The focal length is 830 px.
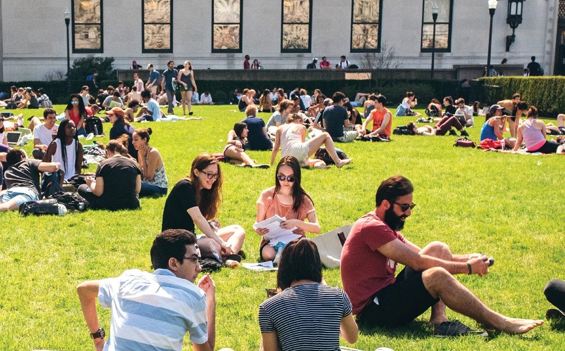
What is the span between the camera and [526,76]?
34.5m

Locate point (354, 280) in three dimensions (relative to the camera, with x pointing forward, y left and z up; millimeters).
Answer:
(6907, -596, -875)

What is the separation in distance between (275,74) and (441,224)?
27605 mm

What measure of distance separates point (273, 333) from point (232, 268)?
3652 mm

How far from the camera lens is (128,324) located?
5032 mm

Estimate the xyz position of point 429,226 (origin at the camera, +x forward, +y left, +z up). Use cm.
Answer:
(1097, -194, -67)

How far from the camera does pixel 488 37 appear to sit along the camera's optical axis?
138 ft

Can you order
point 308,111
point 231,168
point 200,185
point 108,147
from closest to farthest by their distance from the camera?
point 200,185, point 108,147, point 231,168, point 308,111

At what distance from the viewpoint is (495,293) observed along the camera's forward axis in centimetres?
802

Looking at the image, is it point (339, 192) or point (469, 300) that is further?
point (339, 192)

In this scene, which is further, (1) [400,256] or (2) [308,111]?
(2) [308,111]

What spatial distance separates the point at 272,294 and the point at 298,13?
125ft

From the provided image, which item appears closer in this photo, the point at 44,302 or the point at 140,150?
the point at 44,302

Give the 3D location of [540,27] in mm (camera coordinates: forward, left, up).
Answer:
(42765, -13115, 7490)

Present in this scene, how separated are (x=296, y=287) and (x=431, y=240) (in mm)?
5159

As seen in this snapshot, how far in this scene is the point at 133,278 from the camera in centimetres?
517

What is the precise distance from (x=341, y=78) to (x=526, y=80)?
9.75 meters

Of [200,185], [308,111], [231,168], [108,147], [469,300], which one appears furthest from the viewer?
[308,111]

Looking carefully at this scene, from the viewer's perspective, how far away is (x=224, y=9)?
42.9 m

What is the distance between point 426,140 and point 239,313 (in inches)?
572

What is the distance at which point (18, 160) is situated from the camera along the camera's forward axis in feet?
40.8

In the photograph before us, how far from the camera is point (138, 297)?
5.06 metres

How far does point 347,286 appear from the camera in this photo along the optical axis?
694 cm
